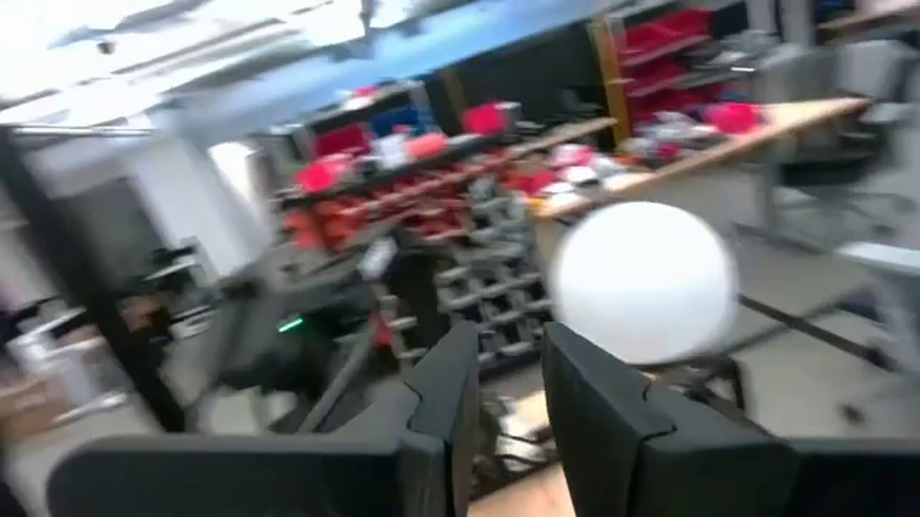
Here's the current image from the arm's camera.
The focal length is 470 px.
* **the white globe L/R of the fingertips:** right
* **the white globe ahead of fingertips along the gripper's axis:** 0.348 m
